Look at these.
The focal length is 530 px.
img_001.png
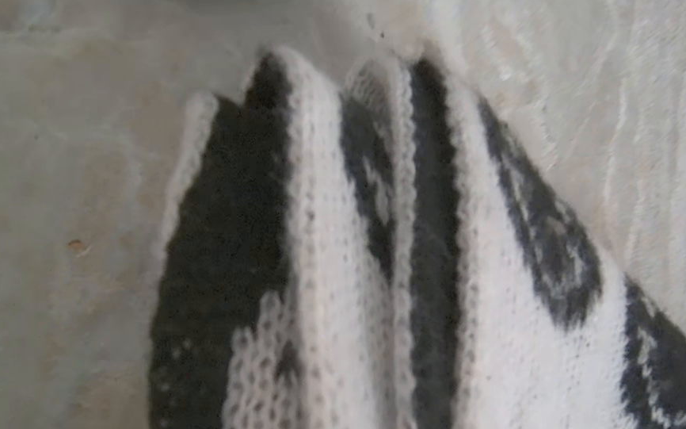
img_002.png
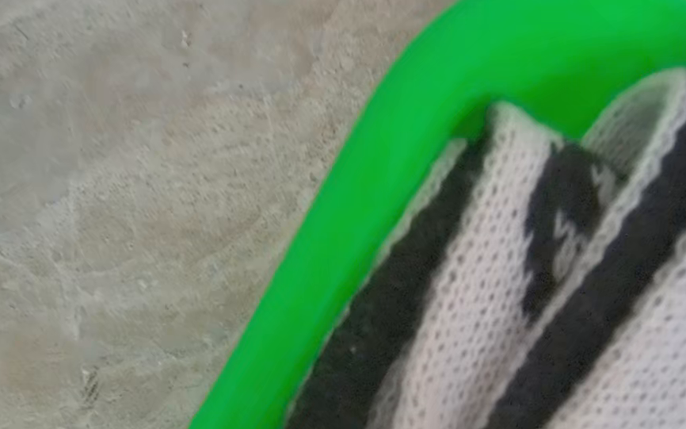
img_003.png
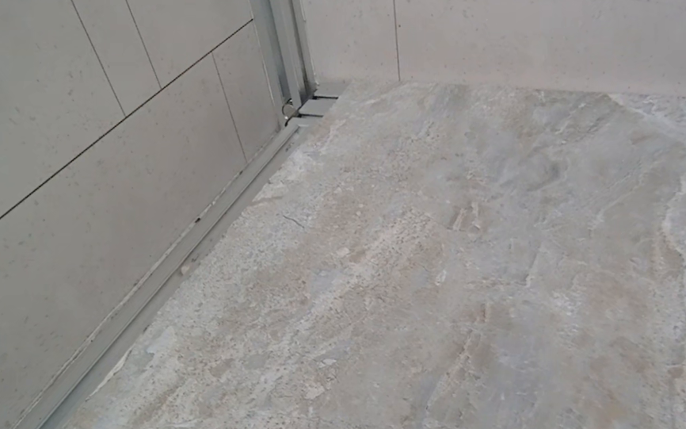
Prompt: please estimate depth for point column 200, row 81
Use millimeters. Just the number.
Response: 396

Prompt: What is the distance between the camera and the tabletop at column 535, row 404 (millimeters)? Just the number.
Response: 194

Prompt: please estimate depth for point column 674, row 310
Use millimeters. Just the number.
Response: 217

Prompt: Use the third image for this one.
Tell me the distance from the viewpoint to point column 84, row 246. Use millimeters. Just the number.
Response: 325

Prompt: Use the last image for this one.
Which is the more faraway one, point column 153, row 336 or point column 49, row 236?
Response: point column 49, row 236

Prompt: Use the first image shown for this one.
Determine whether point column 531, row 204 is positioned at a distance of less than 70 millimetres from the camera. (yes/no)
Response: No

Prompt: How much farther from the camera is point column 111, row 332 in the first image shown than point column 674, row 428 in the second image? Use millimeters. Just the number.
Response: 51

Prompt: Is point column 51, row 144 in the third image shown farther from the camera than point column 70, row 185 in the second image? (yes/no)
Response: Yes

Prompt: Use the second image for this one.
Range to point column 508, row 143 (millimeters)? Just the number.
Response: 103

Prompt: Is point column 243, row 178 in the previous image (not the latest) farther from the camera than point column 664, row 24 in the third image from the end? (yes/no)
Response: No

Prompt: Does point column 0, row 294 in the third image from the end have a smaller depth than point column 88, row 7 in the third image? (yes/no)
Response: Yes

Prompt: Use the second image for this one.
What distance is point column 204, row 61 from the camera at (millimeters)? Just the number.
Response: 188

